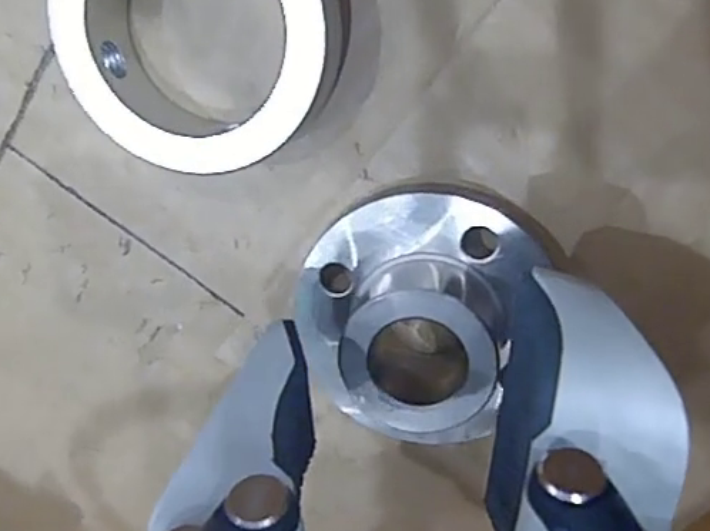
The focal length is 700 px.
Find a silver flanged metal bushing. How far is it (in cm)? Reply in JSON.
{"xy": [405, 295], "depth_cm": 12.9}
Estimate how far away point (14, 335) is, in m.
0.164
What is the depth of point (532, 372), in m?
0.100
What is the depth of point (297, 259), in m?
0.153
